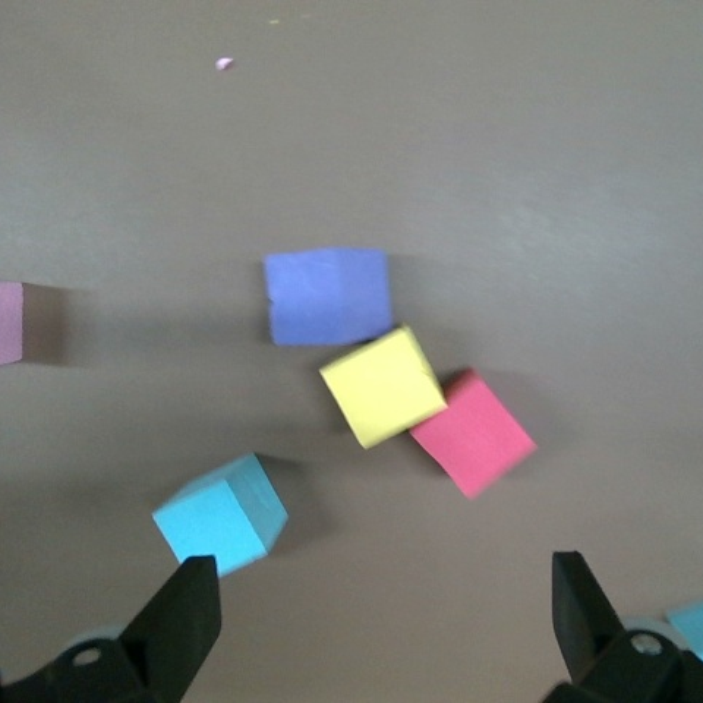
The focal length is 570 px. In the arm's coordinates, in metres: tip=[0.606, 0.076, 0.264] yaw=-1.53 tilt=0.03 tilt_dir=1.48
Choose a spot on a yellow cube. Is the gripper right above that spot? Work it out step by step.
Yellow cube: at (382, 384)
Where the gripper would land: (412, 407)
Offset right in the image: about -0.018 m
Offset up in the image: about 0.017 m
Image right, in the arm's axes = (cos(yaw), sin(yaw)) = (cos(-1.53), sin(-1.53)) = (0.041, -0.999)
Image up, in the arm's axes = (-sin(yaw), cos(yaw)) = (0.999, 0.041)
Move = offset right * image right + offset up * image up = -0.018 * (0.041, -0.999) + 0.017 * (0.999, 0.041) = (0.016, 0.019) m
Target = tip + move = (0.606, 0.076) + (0.016, 0.019) = (0.622, 0.095) m
Length of the move = sqrt(0.016^2 + 0.019^2) = 0.025 m
Lined up (within 0.02 m)? 0.025 >= 0.02, so no
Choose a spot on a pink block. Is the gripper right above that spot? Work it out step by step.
Pink block: at (473, 438)
Where the gripper would land: (412, 407)
Offset right in the image: about 0.041 m
Offset up in the image: about -0.023 m
Image right, in the arm's axes = (cos(yaw), sin(yaw)) = (cos(-1.53), sin(-1.53)) = (0.041, -0.999)
Image up, in the arm's axes = (-sin(yaw), cos(yaw)) = (0.999, 0.041)
Move = offset right * image right + offset up * image up = 0.041 * (0.041, -0.999) + (-0.023) * (0.999, 0.041) = (-0.021, -0.042) m
Target = tip + move = (0.606, 0.076) + (-0.021, -0.042) = (0.585, 0.034) m
Length of the move = sqrt((-0.021)^2 + (-0.042)^2) = 0.047 m
Lined up (within 0.02 m)? 0.047 >= 0.02, so no
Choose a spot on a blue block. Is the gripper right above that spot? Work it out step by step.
Blue block: at (226, 516)
Where the gripper would land: (412, 407)
Offset right in the image: about -0.126 m
Offset up in the image: about -0.071 m
Image right, in the arm's axes = (cos(yaw), sin(yaw)) = (cos(-1.53), sin(-1.53)) = (0.041, -0.999)
Image up, in the arm's axes = (-sin(yaw), cos(yaw)) = (0.999, 0.041)
Move = offset right * image right + offset up * image up = -0.126 * (0.041, -0.999) + (-0.071) * (0.999, 0.041) = (-0.076, 0.123) m
Target = tip + move = (0.606, 0.076) + (-0.076, 0.123) = (0.530, 0.199) m
Length of the move = sqrt((-0.076)^2 + 0.123^2) = 0.145 m
Lined up (within 0.02 m)? 0.145 >= 0.02, so no
